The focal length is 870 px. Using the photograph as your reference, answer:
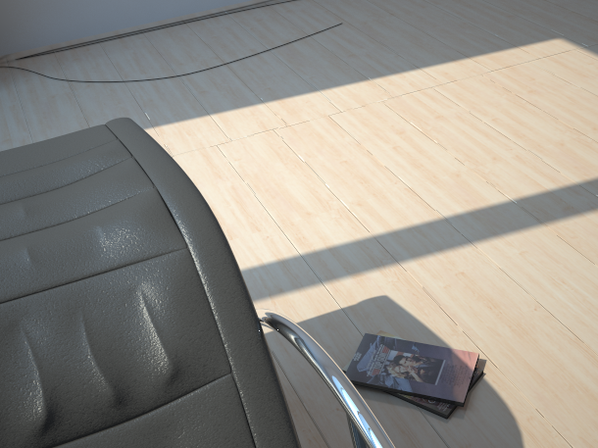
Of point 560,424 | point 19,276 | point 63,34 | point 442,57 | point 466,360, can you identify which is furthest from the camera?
point 63,34

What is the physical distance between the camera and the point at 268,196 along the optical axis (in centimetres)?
314

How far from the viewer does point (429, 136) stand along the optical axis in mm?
3414

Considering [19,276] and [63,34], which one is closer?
[19,276]

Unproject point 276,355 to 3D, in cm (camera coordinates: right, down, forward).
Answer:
(-6, 36, 240)

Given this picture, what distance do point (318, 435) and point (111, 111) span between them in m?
2.25

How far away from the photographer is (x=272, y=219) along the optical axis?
300 centimetres

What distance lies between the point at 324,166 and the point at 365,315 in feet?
3.01

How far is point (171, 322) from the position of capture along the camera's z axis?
159 cm

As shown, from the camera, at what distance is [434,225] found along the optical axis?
287 centimetres

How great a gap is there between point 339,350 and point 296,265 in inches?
17.2

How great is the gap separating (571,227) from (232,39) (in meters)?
2.38

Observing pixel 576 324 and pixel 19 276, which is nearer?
pixel 19 276

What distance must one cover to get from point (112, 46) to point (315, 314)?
2.68 metres

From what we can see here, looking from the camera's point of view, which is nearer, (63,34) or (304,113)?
(304,113)

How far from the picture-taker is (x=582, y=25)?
4.26 metres

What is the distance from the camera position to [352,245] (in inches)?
111

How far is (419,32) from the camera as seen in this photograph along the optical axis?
4396 millimetres

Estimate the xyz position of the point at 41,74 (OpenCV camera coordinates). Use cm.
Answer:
(-133, -77, 442)

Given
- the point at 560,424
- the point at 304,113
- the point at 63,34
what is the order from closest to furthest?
1. the point at 560,424
2. the point at 304,113
3. the point at 63,34

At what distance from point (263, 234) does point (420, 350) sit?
2.63ft

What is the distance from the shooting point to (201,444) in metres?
1.52

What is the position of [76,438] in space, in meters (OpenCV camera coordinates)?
(-0.38, 0.37, 1.51)
